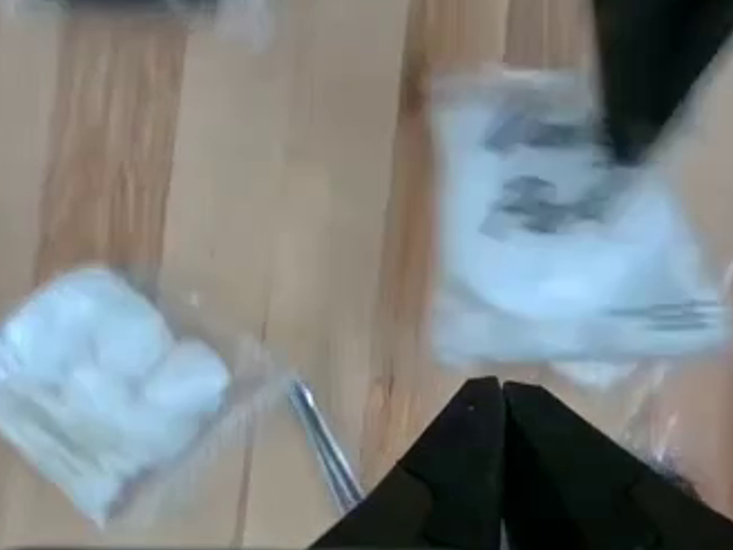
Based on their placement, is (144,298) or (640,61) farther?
(144,298)

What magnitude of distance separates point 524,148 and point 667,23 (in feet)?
0.165

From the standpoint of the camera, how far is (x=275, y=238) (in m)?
0.301

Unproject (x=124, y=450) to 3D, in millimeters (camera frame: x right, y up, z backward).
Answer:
(-89, -65, -278)

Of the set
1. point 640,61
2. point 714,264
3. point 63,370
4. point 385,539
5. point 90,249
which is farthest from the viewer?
point 714,264

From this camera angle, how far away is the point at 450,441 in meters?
0.081

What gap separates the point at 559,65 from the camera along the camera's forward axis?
0.315 metres

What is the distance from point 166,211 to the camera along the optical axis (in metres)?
0.296

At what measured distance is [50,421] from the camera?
272 mm

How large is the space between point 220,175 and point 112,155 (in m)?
0.041

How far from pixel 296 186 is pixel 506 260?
134mm

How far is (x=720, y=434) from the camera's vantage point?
1.059ft

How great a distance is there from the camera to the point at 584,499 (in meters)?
0.067

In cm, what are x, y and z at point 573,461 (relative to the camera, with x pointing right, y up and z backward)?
(2.2, -2.0, -7.5)

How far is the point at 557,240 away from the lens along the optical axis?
186mm

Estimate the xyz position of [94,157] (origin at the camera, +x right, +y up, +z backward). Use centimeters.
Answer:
(-10.5, 4.6, -29.3)

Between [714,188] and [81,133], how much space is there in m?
0.273

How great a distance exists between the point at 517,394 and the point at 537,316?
9.2 centimetres

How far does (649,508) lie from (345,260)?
0.244 m

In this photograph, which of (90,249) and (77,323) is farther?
(90,249)

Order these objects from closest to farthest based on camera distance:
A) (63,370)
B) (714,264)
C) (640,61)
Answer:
(640,61)
(63,370)
(714,264)

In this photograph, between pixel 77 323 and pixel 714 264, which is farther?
pixel 714 264

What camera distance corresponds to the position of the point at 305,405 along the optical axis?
0.988 feet
